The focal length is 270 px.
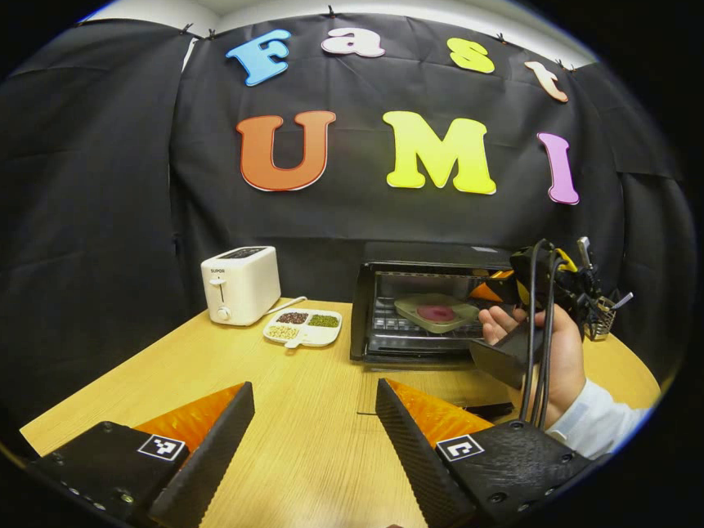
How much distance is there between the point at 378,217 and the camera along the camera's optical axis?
0.726 metres

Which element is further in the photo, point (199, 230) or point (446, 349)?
point (199, 230)

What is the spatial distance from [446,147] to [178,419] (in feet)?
2.799

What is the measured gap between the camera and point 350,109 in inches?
26.37

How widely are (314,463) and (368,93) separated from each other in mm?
975

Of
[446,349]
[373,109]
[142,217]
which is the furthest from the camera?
[373,109]

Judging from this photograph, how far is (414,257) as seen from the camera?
412 millimetres

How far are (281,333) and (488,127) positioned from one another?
89.1 centimetres

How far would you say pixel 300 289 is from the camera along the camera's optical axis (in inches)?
30.39

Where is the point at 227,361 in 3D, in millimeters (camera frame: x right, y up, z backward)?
(-214, -195, -390)

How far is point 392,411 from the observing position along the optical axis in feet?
0.373

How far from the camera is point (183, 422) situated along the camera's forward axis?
0.075 meters

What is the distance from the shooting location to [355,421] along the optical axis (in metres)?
0.284

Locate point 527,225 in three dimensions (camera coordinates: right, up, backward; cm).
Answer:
(55.8, 14.0, -67.9)

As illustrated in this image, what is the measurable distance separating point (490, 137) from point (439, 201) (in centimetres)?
31.7

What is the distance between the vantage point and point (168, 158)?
61.6 centimetres

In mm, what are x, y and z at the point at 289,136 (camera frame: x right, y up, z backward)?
(-175, 440, -683)

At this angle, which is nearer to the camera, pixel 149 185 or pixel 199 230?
pixel 149 185

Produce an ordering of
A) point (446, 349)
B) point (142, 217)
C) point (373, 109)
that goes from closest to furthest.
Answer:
point (446, 349) < point (142, 217) < point (373, 109)

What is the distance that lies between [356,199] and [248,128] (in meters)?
0.424

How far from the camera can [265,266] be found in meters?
0.585

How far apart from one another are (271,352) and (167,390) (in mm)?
207
